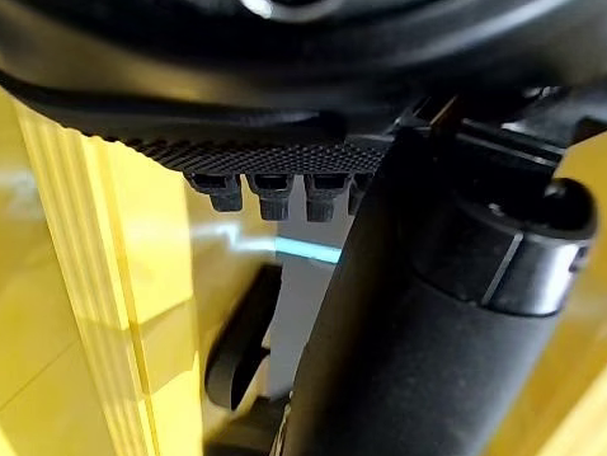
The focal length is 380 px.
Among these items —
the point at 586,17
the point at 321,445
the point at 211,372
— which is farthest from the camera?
the point at 211,372

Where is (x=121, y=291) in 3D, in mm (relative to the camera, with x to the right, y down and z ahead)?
(-149, 52, 314)

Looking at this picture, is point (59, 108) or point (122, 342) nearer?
point (59, 108)

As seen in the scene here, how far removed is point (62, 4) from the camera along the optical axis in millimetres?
45

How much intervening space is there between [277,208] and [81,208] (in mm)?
177

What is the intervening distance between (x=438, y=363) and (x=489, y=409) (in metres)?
0.01

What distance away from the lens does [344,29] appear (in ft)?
0.15

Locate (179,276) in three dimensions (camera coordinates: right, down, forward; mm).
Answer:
(-127, 50, 394)

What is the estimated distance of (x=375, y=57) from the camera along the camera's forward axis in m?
0.05

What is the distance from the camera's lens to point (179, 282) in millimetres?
397

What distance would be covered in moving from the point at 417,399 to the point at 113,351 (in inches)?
13.68

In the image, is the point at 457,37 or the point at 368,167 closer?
the point at 457,37

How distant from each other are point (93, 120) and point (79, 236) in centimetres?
26.5

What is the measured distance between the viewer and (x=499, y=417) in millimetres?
70

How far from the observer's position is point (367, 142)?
81 mm

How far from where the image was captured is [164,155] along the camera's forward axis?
9.5cm

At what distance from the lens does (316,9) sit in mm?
45

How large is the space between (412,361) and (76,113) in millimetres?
69

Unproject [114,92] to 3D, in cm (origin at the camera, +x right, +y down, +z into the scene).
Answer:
(-2.7, -1.9, 5.5)

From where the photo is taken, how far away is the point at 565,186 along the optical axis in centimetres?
6.0

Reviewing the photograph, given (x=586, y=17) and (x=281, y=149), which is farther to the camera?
(x=281, y=149)

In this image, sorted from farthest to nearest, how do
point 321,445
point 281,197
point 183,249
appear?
point 183,249 > point 281,197 > point 321,445
